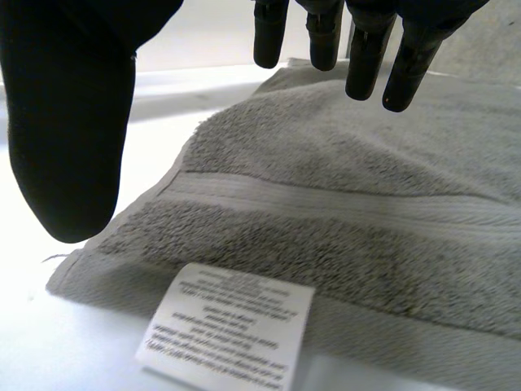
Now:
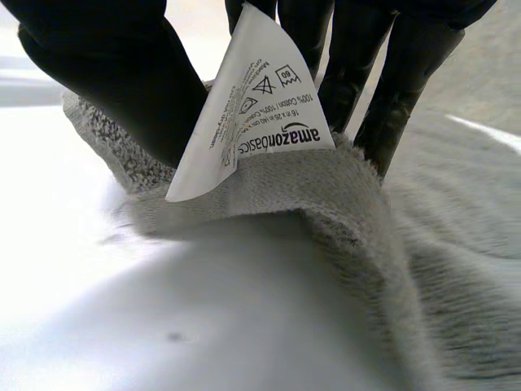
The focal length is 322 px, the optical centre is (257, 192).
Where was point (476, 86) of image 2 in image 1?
out of view
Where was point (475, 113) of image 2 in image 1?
out of view
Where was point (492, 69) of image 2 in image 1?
out of view
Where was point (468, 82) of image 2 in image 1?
out of view
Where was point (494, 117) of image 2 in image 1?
out of view
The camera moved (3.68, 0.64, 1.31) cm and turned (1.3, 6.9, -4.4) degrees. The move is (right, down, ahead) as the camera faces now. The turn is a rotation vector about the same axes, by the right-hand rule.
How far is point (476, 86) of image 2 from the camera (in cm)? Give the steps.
Match in image 1: out of view, so can't triangulate
Estimated depth ≈ 59.4 cm
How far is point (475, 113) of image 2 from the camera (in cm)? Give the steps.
Match in image 1: out of view, so can't triangulate
Estimated depth ≈ 60.4 cm
